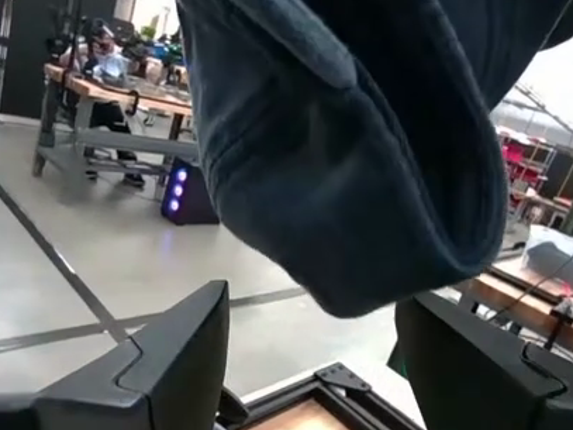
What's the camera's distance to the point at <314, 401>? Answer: 584 millimetres.
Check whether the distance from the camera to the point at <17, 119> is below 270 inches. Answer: Yes.
